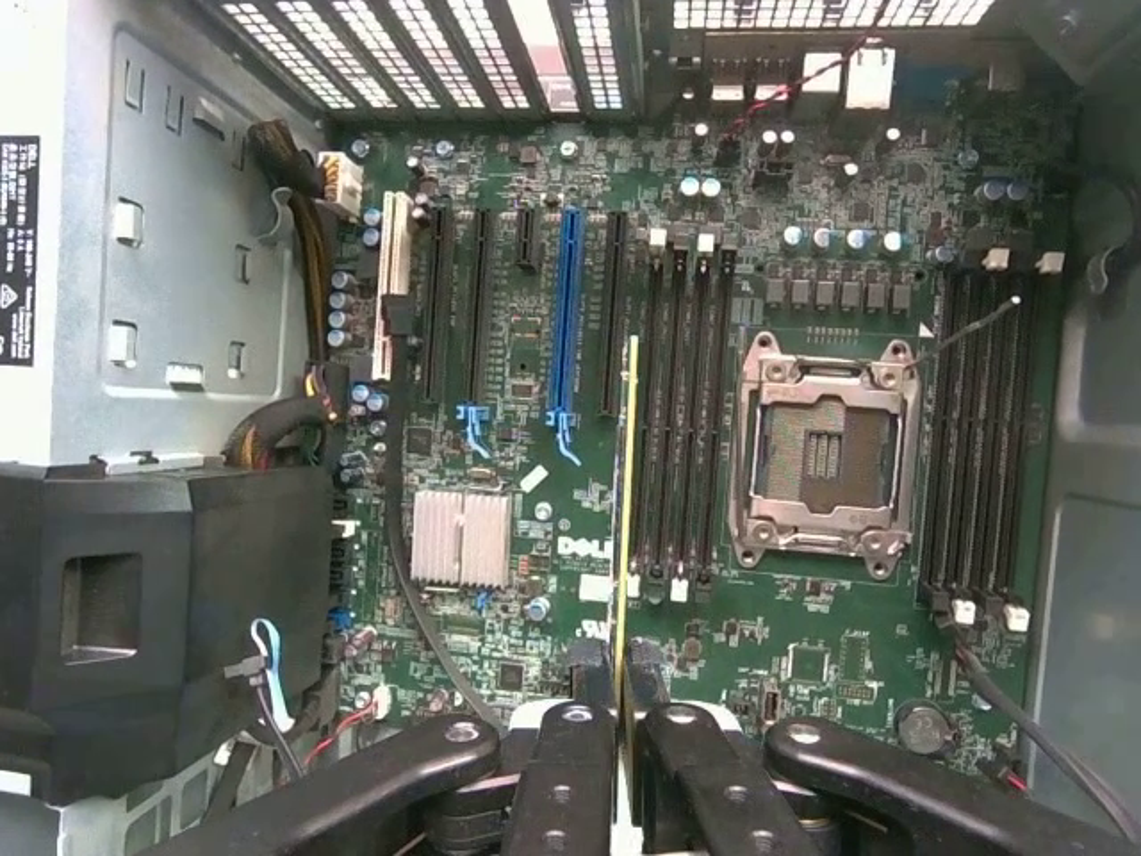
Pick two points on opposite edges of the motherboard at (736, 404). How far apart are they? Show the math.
Real size ~ 29.4 cm
Endpoints: (372, 375), (1049, 429)
Apparent size = sqrt((1049 - 372)**2 + (429 - 375)**2) = 679 px
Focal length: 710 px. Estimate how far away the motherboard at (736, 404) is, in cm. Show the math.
Depth = focal length * real size / apparent size = 710 * 29.4 / 679 = 30.7 cm
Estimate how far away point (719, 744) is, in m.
0.099
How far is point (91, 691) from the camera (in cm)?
20.7
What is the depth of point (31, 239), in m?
0.197
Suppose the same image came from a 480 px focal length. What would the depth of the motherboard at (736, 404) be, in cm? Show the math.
Depth = focal length * real size / apparent size = 480 * 29.4 / 679 = 20.8 cm
